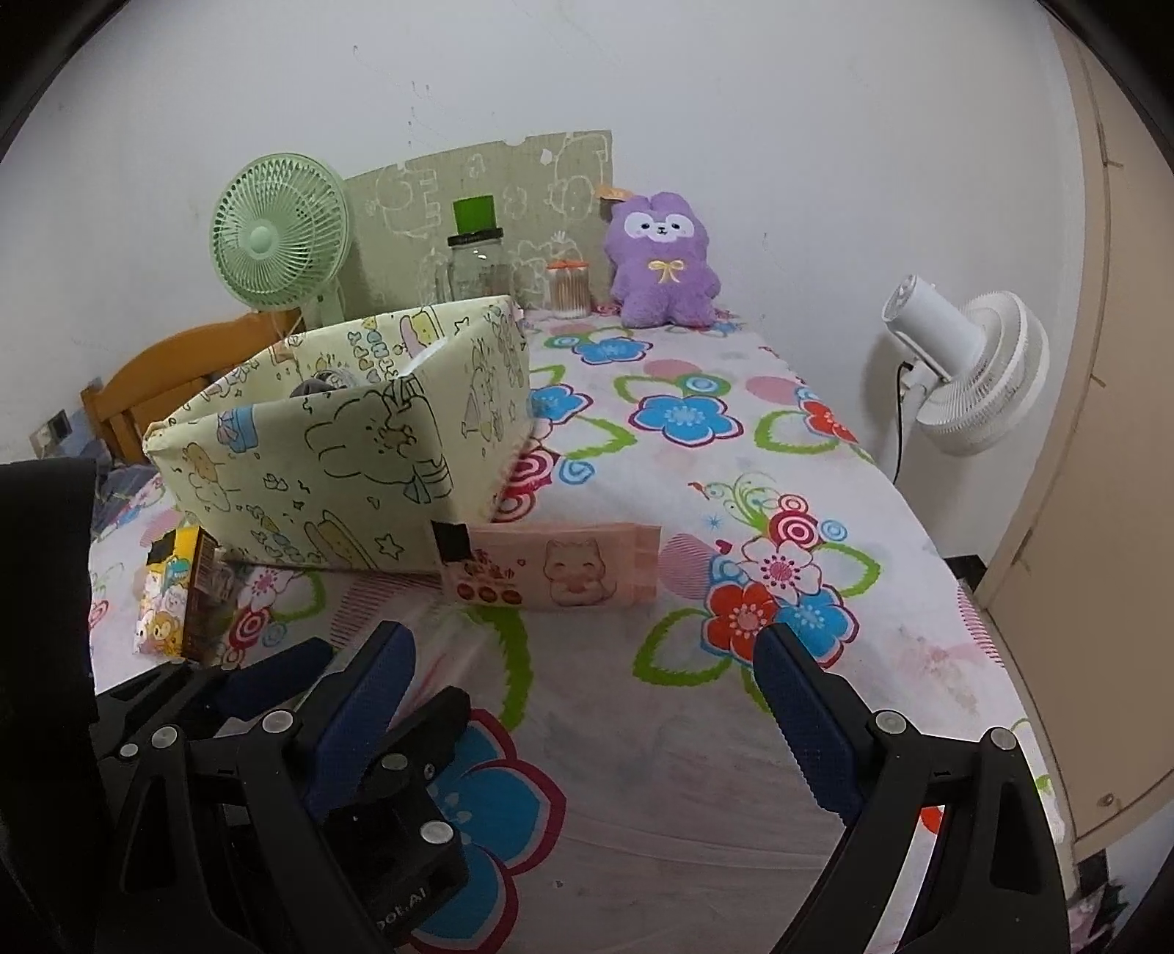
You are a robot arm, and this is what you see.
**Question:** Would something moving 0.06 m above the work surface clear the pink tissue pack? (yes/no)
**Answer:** yes

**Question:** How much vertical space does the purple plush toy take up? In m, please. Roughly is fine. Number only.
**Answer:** 0.15

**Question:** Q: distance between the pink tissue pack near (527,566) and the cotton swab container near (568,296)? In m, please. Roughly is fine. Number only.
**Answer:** 0.50

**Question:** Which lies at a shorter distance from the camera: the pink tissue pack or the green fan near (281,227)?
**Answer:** pink tissue pack

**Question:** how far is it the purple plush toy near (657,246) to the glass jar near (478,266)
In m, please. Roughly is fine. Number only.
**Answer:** 0.22

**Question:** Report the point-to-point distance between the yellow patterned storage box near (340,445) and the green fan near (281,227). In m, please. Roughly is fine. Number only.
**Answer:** 0.45

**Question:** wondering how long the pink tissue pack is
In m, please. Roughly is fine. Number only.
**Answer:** 0.09

